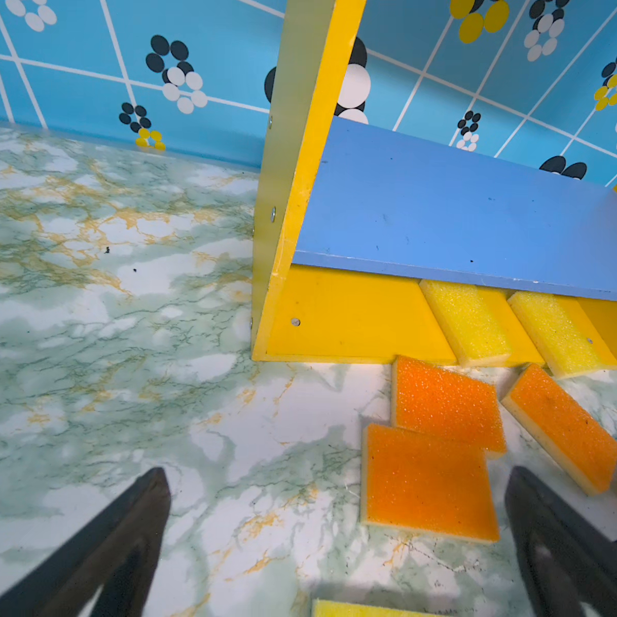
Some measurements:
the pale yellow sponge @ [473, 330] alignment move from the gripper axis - 0.170m right, 0.137m down.
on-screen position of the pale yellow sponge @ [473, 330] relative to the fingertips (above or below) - Above.
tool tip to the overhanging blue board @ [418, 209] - 0.263m.
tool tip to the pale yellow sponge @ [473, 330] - 0.357m.
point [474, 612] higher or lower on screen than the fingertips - Lower.
